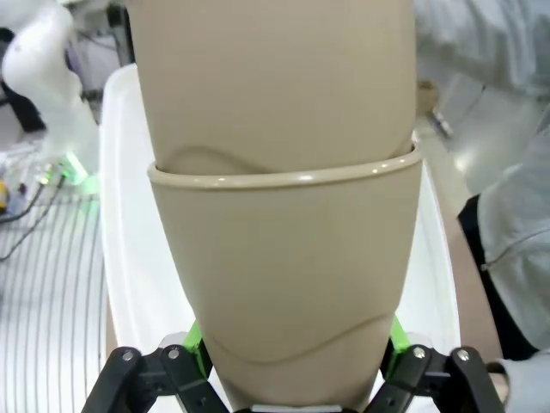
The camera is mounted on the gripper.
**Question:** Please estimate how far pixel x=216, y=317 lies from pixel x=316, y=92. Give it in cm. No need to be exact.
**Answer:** 6 cm

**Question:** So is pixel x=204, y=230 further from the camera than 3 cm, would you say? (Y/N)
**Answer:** Y

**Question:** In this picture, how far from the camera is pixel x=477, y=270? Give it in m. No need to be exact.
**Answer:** 0.45 m

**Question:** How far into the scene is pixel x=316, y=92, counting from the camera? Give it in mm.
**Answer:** 52 mm

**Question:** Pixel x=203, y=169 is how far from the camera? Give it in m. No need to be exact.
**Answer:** 0.06 m

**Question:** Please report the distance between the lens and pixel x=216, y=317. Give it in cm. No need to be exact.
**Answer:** 8 cm

